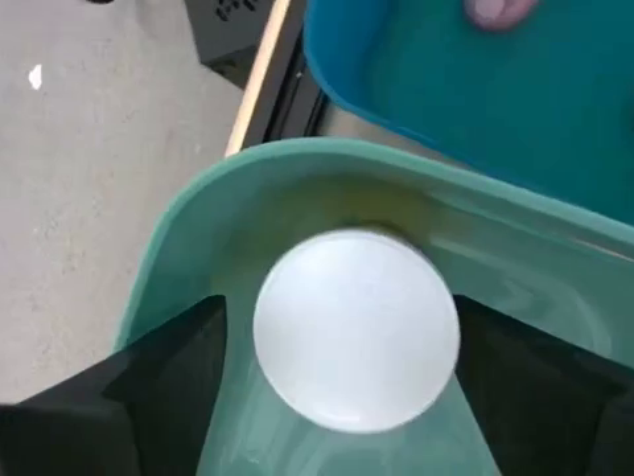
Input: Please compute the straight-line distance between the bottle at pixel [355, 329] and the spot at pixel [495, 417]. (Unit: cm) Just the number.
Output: 3.2
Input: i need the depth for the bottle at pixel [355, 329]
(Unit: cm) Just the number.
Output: 8.7
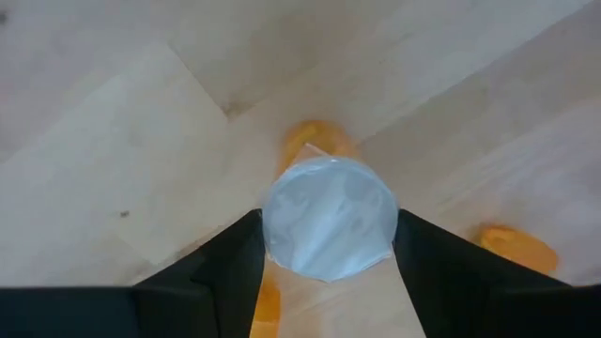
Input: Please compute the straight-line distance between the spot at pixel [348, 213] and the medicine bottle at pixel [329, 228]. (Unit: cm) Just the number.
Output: 0.8
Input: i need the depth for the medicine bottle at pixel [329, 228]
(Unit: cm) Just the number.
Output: 10.0
